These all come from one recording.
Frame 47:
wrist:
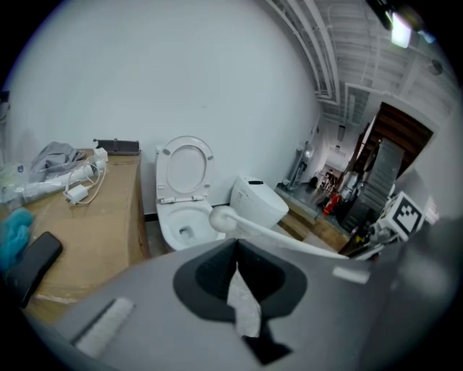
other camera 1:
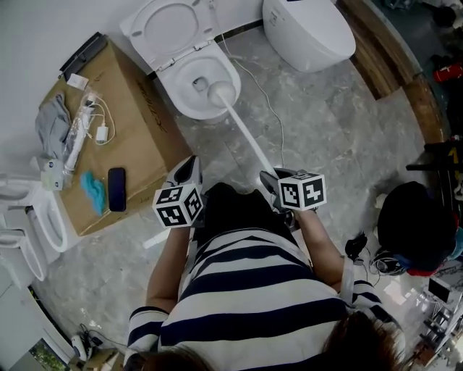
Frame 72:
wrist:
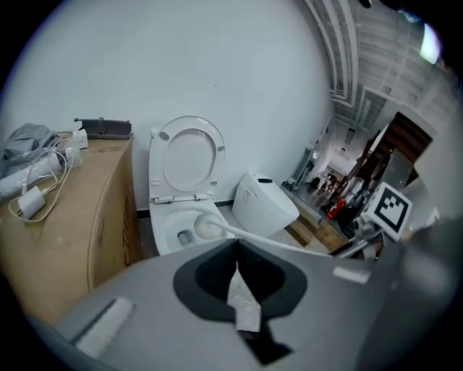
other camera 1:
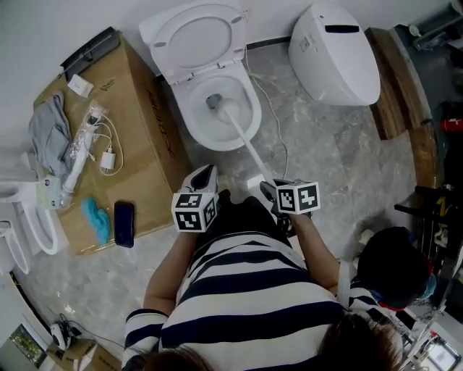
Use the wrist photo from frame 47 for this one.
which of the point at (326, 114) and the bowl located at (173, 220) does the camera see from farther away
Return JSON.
{"estimate": "point at (326, 114)"}
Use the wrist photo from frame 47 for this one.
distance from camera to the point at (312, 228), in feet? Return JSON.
{"estimate_ft": 4.9}
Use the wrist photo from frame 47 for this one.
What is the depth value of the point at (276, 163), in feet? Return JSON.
{"estimate_ft": 6.0}
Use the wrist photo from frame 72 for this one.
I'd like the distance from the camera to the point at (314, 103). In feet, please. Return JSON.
{"estimate_ft": 4.3}
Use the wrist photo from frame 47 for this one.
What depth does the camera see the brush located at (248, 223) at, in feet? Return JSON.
{"estimate_ft": 1.0}
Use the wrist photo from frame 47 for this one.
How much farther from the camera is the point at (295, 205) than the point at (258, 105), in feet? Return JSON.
{"estimate_ft": 2.9}
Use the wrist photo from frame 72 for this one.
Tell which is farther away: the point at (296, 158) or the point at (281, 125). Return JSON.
{"estimate": "point at (296, 158)"}
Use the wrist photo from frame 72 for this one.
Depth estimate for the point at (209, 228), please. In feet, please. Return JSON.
{"estimate_ft": 1.2}
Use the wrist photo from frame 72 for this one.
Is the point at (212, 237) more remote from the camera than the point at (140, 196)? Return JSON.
{"estimate": false}
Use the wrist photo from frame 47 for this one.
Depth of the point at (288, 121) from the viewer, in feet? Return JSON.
{"estimate_ft": 4.9}
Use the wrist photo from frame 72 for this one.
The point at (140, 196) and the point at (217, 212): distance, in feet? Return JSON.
{"estimate_ft": 1.9}
